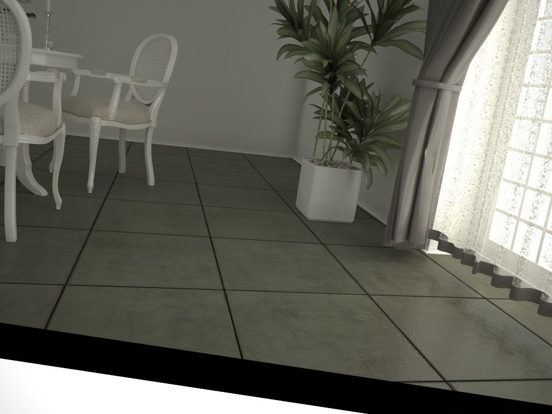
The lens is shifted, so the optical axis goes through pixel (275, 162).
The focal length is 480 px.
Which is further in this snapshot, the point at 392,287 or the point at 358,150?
the point at 358,150

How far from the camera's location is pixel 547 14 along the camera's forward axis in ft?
6.44

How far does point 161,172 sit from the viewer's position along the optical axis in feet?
12.5

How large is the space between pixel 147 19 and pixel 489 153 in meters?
3.89

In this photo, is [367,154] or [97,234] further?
[367,154]

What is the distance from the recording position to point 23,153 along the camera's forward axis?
2.74 metres

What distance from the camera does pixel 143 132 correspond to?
5173 mm

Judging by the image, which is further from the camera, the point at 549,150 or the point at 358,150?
the point at 358,150

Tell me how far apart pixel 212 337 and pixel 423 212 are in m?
1.36

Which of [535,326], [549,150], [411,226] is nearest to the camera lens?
[549,150]

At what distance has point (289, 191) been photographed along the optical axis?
3790 mm

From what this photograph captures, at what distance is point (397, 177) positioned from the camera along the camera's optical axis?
2.45 metres

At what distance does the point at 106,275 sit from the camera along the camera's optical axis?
1858mm

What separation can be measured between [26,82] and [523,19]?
2.57 meters

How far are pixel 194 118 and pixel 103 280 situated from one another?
11.8ft

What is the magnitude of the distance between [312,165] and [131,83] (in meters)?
1.26

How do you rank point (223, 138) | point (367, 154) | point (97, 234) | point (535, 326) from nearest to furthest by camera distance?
point (535, 326), point (97, 234), point (367, 154), point (223, 138)

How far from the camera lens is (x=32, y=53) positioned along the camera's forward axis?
2.44m

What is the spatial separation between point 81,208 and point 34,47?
2.90 m

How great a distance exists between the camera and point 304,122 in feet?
17.5

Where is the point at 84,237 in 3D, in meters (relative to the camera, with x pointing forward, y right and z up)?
(2.22, -0.89, -0.35)

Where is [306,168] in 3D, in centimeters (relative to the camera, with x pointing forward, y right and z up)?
(317, 20, -5)

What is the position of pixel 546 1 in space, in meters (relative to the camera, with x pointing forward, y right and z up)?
(1.96, 1.11, 0.66)
